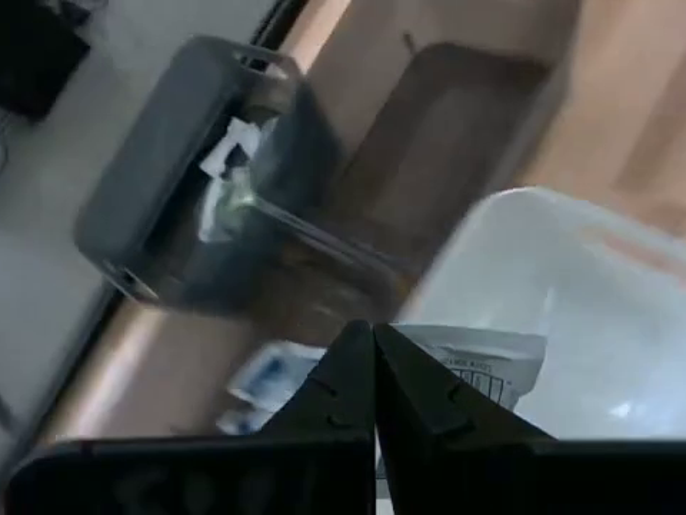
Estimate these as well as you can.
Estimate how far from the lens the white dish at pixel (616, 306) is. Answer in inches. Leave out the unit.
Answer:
10.3
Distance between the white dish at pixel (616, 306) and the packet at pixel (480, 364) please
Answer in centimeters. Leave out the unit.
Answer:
17.2
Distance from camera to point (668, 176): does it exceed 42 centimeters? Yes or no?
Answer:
no
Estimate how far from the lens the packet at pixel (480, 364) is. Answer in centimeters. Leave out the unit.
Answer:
13.2
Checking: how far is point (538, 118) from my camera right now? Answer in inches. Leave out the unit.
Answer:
12.4
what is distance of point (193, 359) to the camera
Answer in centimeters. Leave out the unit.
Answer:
37.3
